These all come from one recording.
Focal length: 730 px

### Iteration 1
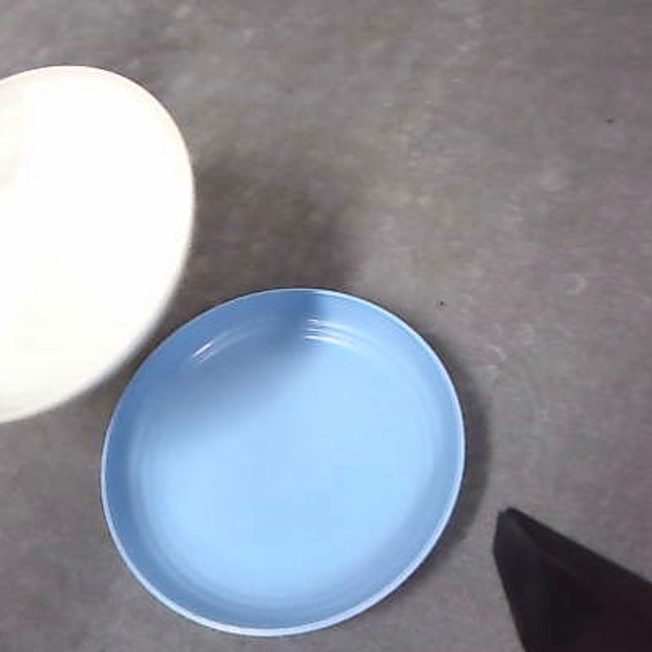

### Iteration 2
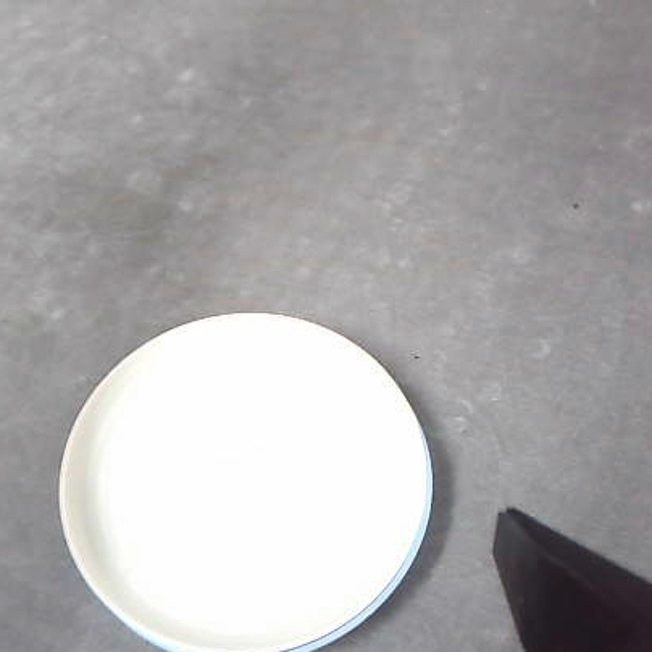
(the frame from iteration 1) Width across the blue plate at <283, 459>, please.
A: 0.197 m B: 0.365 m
A
